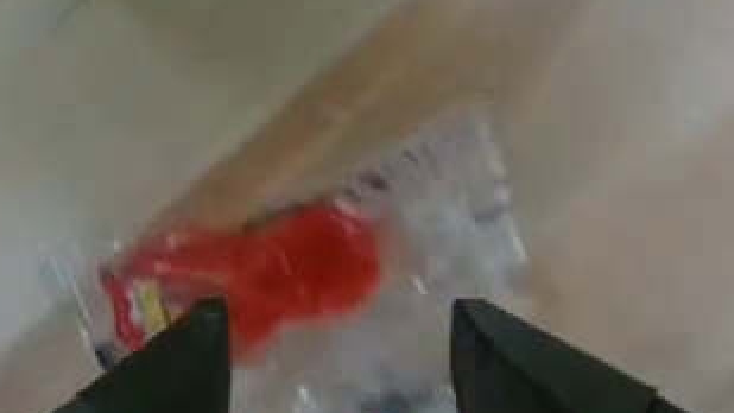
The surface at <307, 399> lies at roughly 14.1 centimeters from the camera.
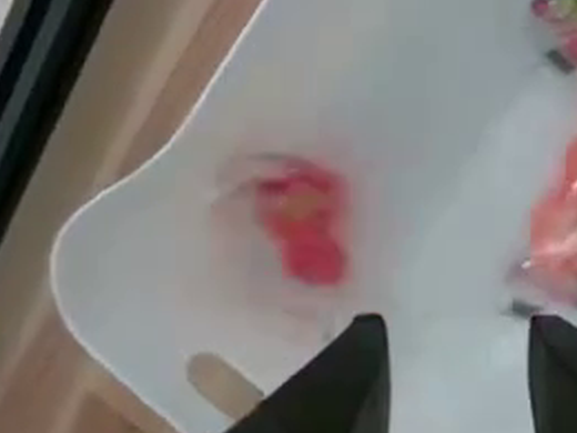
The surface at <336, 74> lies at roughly 21.8 centimeters from the camera.
